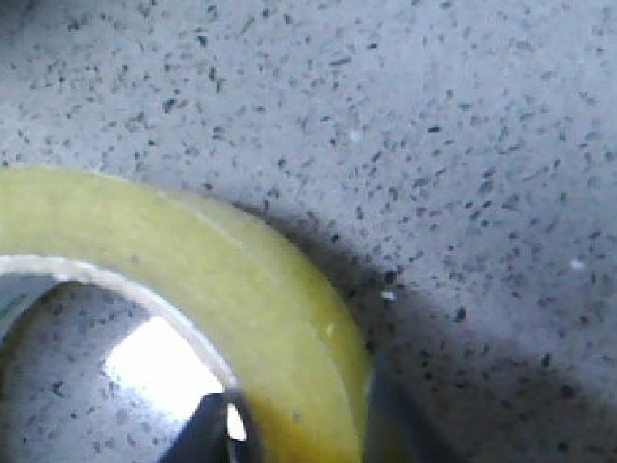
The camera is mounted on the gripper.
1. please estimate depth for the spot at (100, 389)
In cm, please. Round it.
Estimated at 19 centimeters.
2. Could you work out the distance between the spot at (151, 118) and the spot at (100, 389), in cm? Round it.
Close to 7 centimeters.
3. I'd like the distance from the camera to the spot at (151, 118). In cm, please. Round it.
About 19 centimeters from the camera.
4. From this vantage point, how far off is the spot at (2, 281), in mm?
Approximately 123 millimeters.
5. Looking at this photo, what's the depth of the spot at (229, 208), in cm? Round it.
About 17 centimeters from the camera.
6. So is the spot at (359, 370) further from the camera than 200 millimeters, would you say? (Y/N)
N
